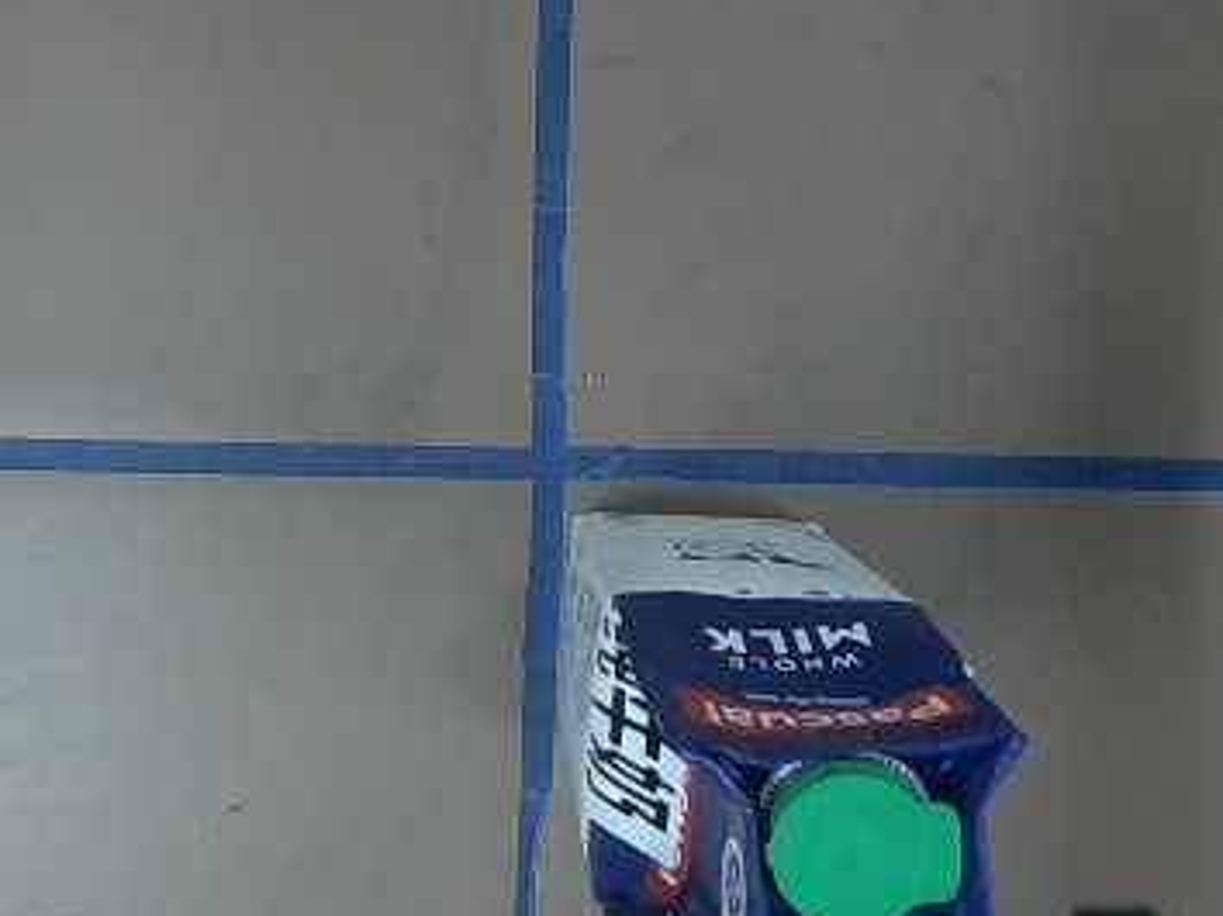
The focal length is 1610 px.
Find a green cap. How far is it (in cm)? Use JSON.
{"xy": [861, 848], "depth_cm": 29.7}
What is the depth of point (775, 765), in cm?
30.2
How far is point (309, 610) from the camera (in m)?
0.488
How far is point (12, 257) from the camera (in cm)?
47.8
